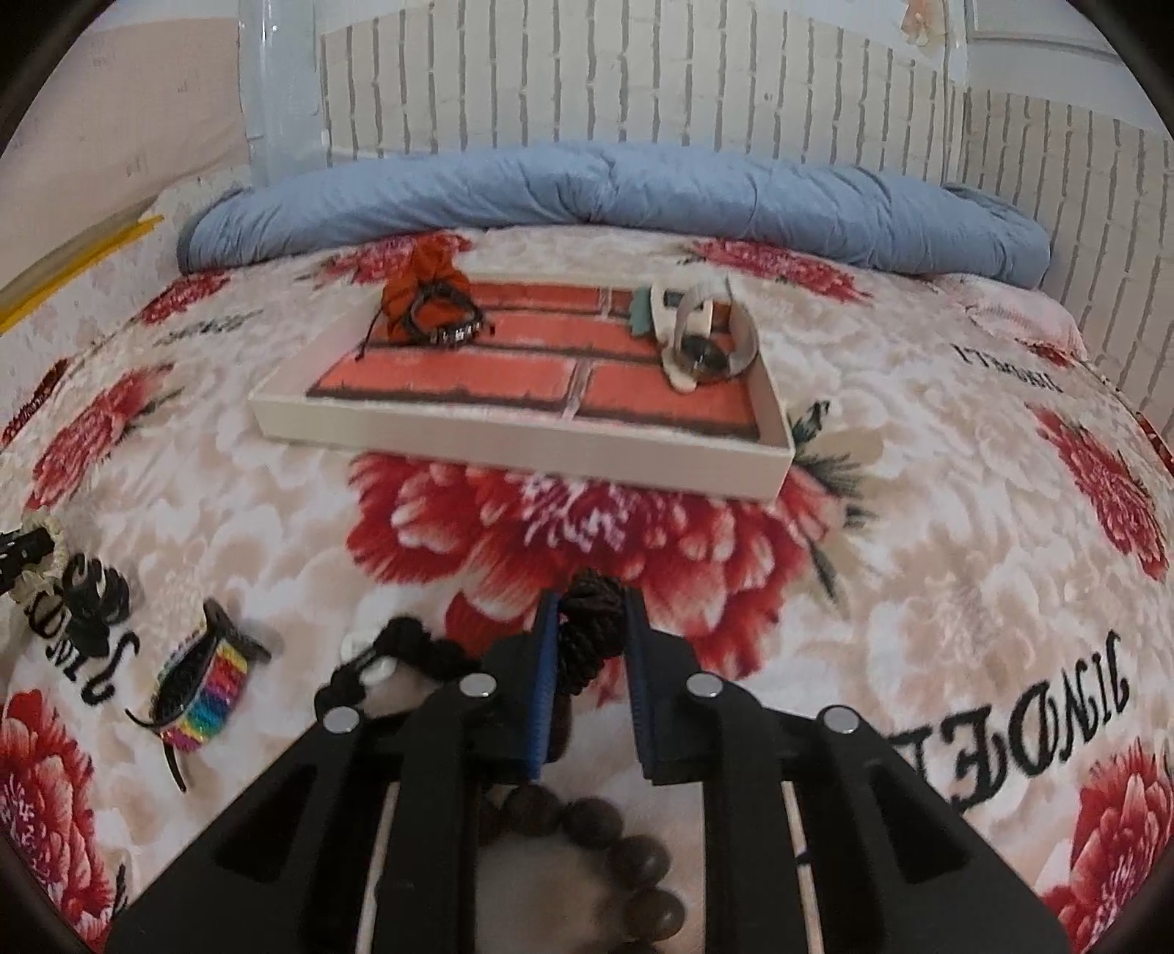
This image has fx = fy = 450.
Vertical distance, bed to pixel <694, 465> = 2.0 centimetres
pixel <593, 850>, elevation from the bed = 0.0 centimetres
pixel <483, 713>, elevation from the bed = 8.7 centimetres
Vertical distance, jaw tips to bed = 4.8 centimetres
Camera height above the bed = 16.5 centimetres
